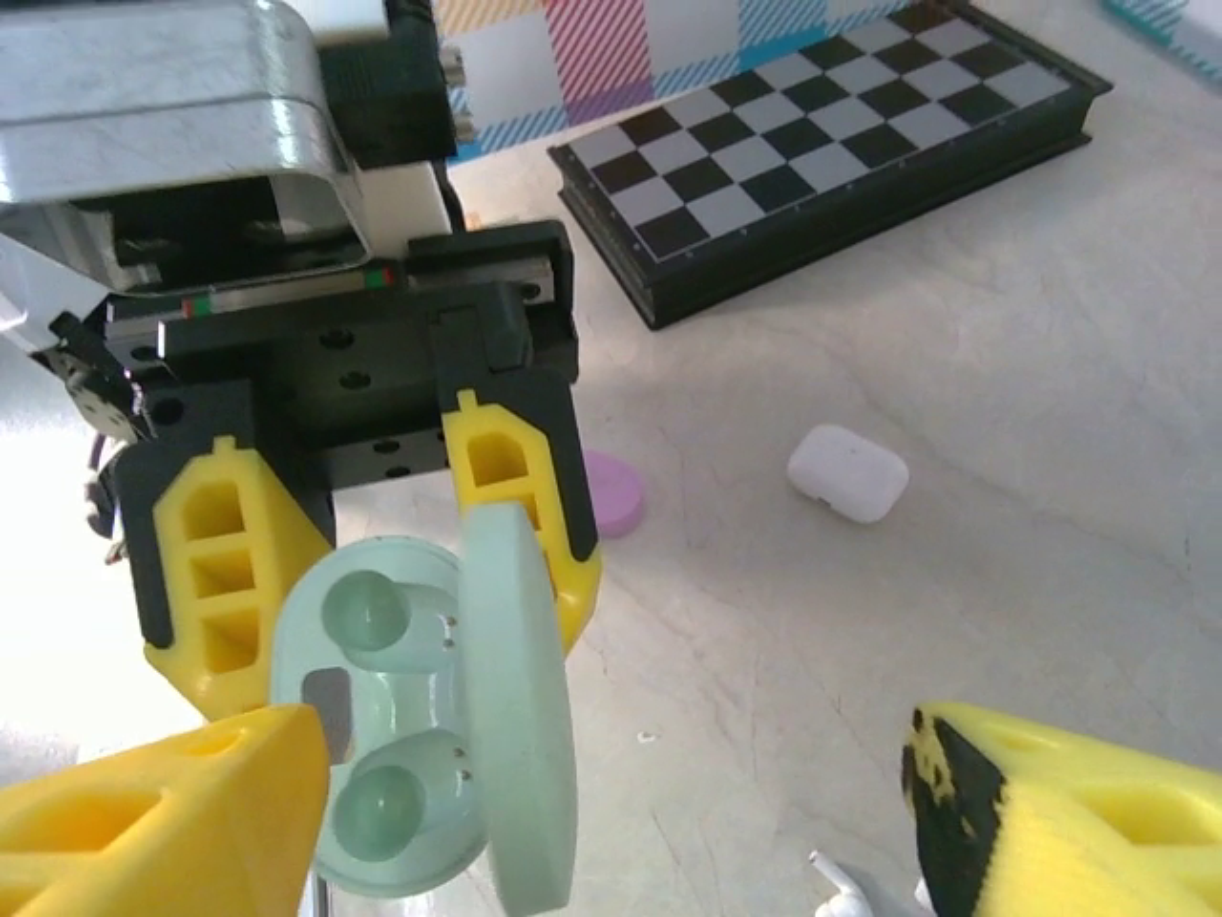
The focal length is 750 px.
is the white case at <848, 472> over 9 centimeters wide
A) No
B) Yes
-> A
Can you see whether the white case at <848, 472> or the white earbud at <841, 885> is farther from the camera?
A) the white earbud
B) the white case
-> B
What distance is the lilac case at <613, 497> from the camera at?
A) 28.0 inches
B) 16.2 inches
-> B
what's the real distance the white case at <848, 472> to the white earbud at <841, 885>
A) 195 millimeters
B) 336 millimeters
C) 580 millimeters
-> A
